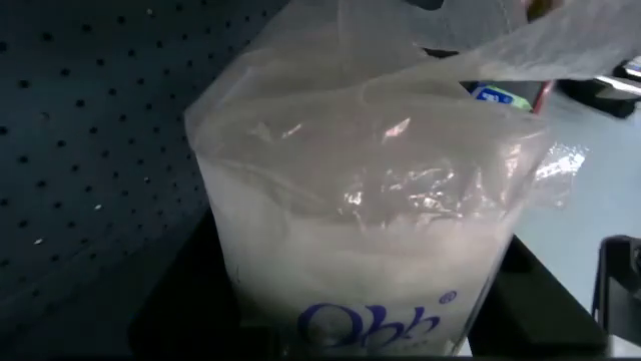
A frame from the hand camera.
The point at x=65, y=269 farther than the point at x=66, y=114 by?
6 cm
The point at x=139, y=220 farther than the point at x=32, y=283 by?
6 cm
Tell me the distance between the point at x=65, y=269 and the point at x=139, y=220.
8 cm
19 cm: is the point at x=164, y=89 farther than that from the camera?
yes
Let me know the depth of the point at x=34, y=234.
28 cm
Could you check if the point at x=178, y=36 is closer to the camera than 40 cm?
yes
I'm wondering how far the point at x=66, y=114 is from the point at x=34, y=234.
11 cm
